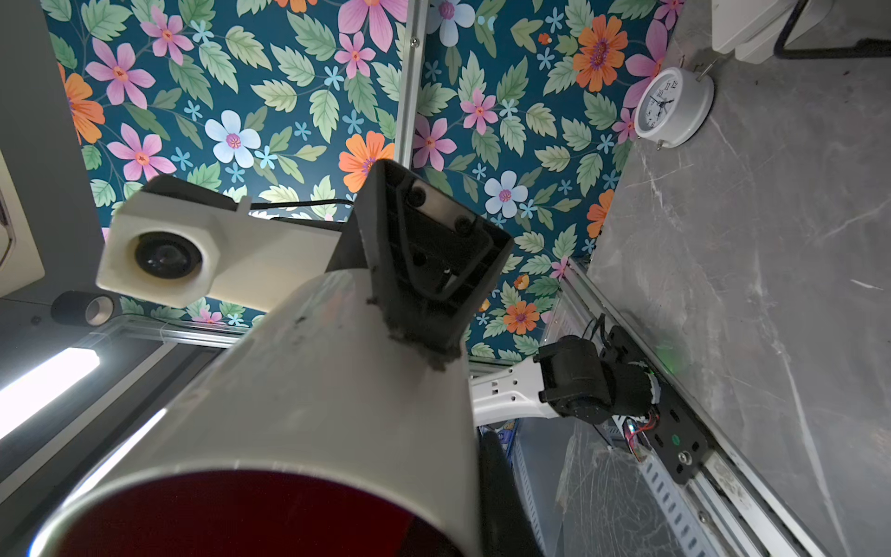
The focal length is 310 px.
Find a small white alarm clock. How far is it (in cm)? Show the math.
Pixel: (675, 101)
Opposite edges: (645, 91), (702, 122)
Span in the image = √((702 - 645)² + (122 - 91)²) = 65 px
Physical span ≈ 8.8 cm
Distance from the camera = focal length × physical span / span in the image = 310 × 8.8 / 65 = 42.0 cm
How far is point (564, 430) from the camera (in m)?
0.604
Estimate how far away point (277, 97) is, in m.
0.537
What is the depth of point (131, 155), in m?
0.563
